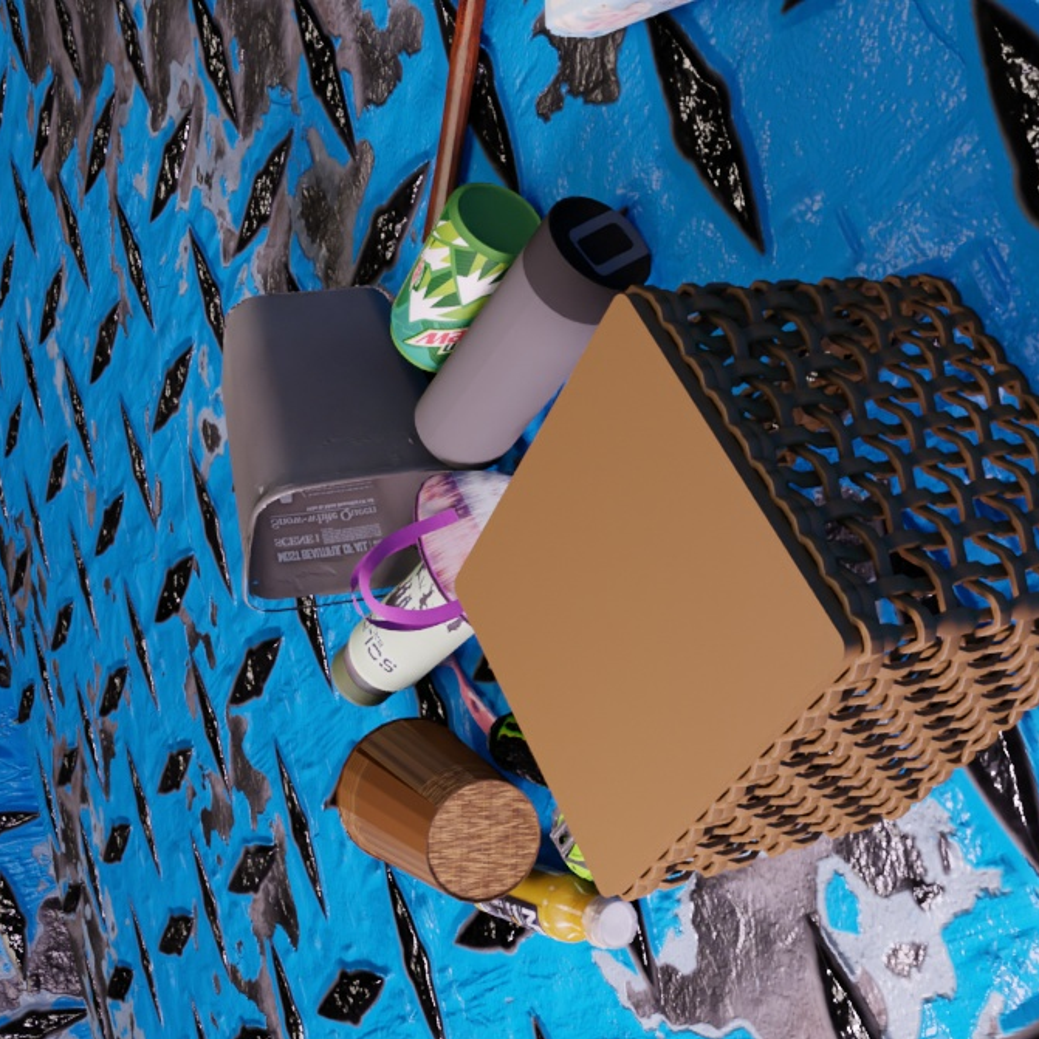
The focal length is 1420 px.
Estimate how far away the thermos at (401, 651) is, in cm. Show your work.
Opposite edges: (337, 691), (444, 597)
Physical size across the line of sight ≈ 12.5 cm
Apparent size = √((444 − 337)² + (691 − 597)²) = 142 px
Depth = focal length × physical size ÷ apparent size = 1420 × 12.5 ÷ 142 = 125.0 cm
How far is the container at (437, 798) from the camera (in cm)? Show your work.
Opposite edges: (355, 746), (517, 886)
Physical size across the line of sight ≈ 17.9 cm
Apparent size = √((517 − 355)² + (886 − 746)²) = 214 px
Depth = focal length × physical size ÷ apparent size = 1420 × 17.9 ÷ 214 = 118.8 cm
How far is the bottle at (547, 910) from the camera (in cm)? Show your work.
Opposite edges: (477, 904), (637, 932)
Physical size across the line of sight ≈ 13.2 cm
Apparent size = √((637 − 477)² + (932 − 904)²) = 162 px
Depth = focal length × physical size ÷ apparent size = 1420 × 13.2 ÷ 162 = 115.7 cm
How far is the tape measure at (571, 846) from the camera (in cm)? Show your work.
Opposite edges: (554, 809), (592, 882)
Physical size across the line of sight ≈ 6.5 cm
Apparent size = √((592 − 554)² + (882 − 809)²) = 82 px
Depth = focal length × physical size ÷ apparent size = 1420 × 6.5 ÷ 82 = 112.6 cm
